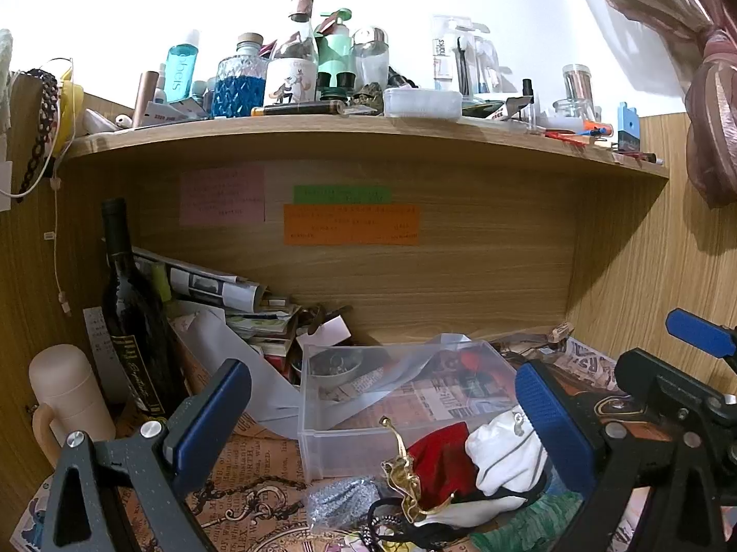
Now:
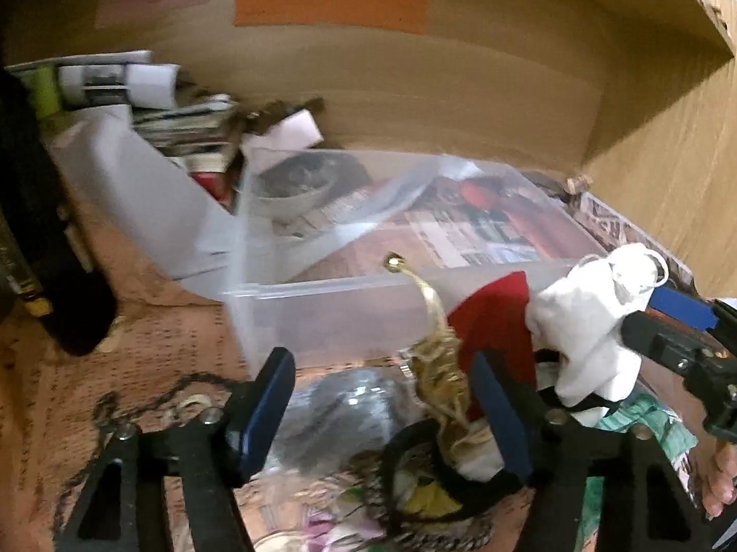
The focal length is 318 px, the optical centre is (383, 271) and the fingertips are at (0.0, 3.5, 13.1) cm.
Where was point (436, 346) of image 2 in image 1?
[398, 460]
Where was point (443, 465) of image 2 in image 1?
[406, 522]
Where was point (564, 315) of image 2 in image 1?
[480, 445]
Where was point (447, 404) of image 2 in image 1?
[406, 489]
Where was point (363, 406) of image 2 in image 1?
[365, 490]
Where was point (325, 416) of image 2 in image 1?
[344, 494]
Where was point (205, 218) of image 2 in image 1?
[274, 386]
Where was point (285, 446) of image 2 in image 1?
[322, 508]
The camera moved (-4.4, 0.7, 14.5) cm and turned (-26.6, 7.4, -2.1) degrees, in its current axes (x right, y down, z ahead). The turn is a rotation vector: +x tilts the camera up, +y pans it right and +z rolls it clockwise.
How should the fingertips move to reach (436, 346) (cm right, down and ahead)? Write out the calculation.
Match in image 1: (398, 460)
Lens distortion: significant, but it mostly cancels in the depth
Corrected for the turn = (398, 460) rotated by (26.6, -7.4, 2.1) degrees = (353, 294)
Parallax in x = 353 − 436 = -83 px
Pixels from centre = 353 − 383 = -30 px
Depth = (focal length × move right − pixels from centre × move ahead) / parallax = (318 × (-4.4) − (-30) × 14.5) / (-83) = (-1399.2 − (-435)) / (-83) = -964.2 / (-83) = 11.6 cm
Right of the camera = (x − centre x) × depth / focal length = (436 − 383) × 11.6 / 318 = 1.9 cm
Down from the camera = (y − centre y) × depth / focal length = (346 − 271) × 11.6 / 318 = 2.7 cm
From the fingertips = (right, down, depth) − fingertips = (1.9, 2.7, 11.6) − (0.0, 3.5, 13.1) = (1.9, -0.8, -1.5) cm
Between the fingers? maybe
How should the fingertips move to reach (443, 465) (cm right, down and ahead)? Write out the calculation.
Match in image 1: (406, 522)
Lens distortion: too large to triangulate
Depth by eye ≈ 11.8 cm
Right of the camera ≈ 2.6 cm
Down from the camera ≈ 8.5 cm
From the fingertips = (right, down, depth) − fingertips = (2.6, 8.5, 11.8) − (0.0, 3.5, 13.1) = (2.6, 5.0, -1.3) cm
Between the fingers? no
